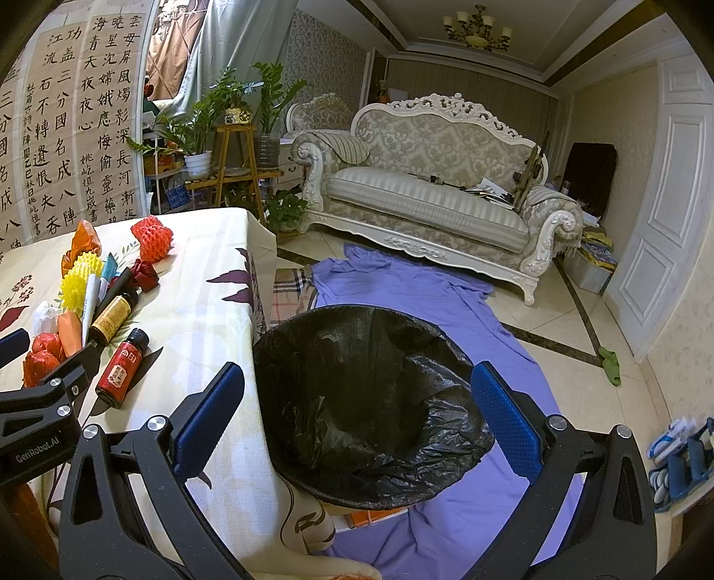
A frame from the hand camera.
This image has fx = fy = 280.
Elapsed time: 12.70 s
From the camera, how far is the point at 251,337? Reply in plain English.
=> Along the camera's viewing axis, the point at 251,337 is 8.8 in out.
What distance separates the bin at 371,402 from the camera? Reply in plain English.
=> The bin at 371,402 lies at roughly 15.3 in from the camera.
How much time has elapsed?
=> The elapsed time is 12.70 s.
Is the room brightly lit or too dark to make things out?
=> Brightly lit, with objects clearly visible.
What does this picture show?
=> It shows a gripper above a black-lined bin beside a cluttered table in a living room with an ornate sofa and potted plants.
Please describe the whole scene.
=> A gripper with blue pads is held over a round bin lined with a black bag, next to a table with a patterned cloth and a cluster of small items. Behind it is a living room with an ornate white-framed sofa, potted plants, a chandelier and a hanging sheet of Chinese calligraphy. A blue-purple cloth is spread on the tiled floor.
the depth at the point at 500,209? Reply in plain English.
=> The range from the camera to the point at 500,209 is 54.4 in.
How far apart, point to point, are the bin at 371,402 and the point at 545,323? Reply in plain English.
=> Measured point to point, the bin at 371,402 and the point at 545,323 are 57.0 in apart.
